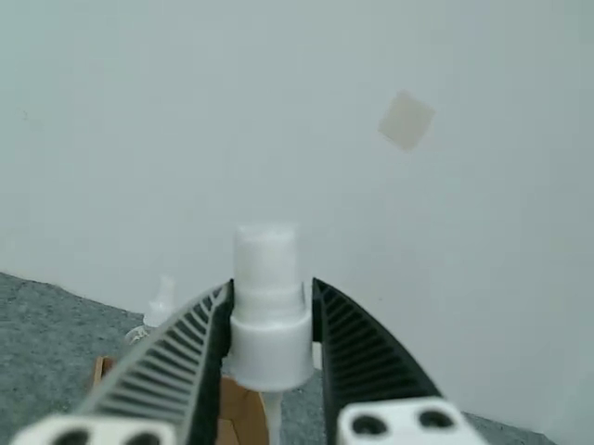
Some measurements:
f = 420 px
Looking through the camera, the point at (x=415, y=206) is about 22 in away.
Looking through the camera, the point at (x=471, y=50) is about 20 in away.
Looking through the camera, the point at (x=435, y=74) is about 20 in away.
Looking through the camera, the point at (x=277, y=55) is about 19 in away.
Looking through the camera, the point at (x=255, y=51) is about 19 in away.
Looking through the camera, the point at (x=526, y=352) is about 27 in away.
